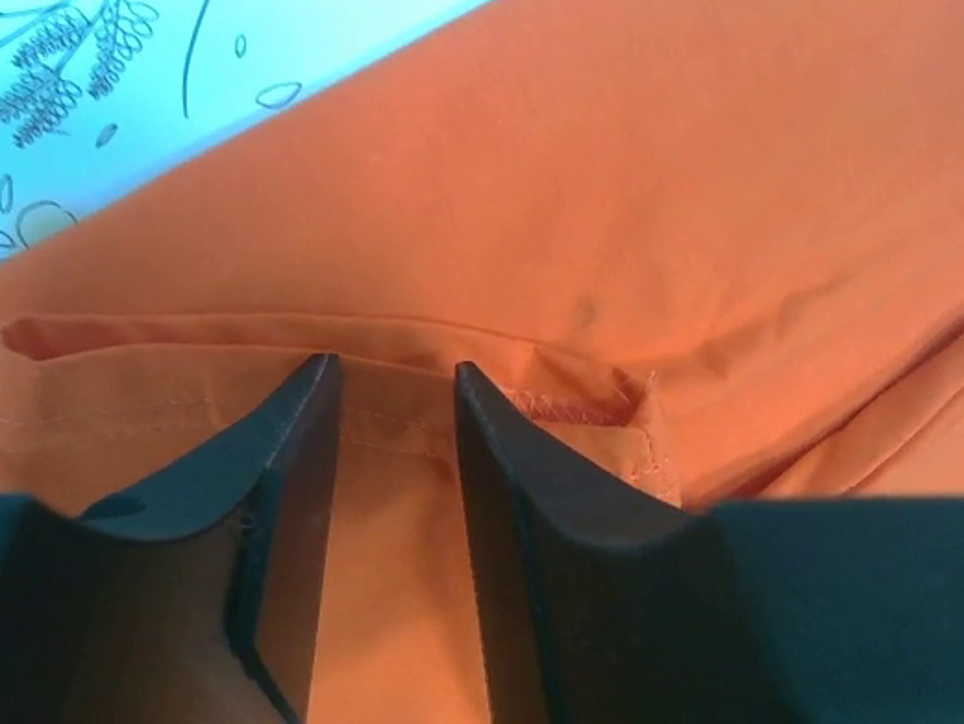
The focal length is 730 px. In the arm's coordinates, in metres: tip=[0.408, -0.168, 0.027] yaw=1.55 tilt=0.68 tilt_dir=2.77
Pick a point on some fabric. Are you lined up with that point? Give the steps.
Fabric: at (681, 187)
Spot straight below the gripper: (389, 371)
Offset right in the picture ≈ 0.068 m
Offset up in the picture ≈ 0.036 m
Picture right, in the arm's axes = (cos(yaw), sin(yaw)) = (cos(1.55), sin(1.55)) = (0.021, 1.000)
Picture up, in the arm's axes = (-sin(yaw), cos(yaw)) = (-1.000, 0.021)
Move = offset right * picture right + offset up * picture up = 0.068 * (0.021, 1.000) + 0.036 * (-1.000, 0.021) = (-0.035, 0.069) m
Target = tip + move = (0.408, -0.168) + (-0.035, 0.069) = (0.373, -0.099) m
Length of the move = sqrt((-0.035)^2 + 0.069^2) = 0.077 m
Lined up (within 0.02 m)? 0.077 >= 0.02, so no
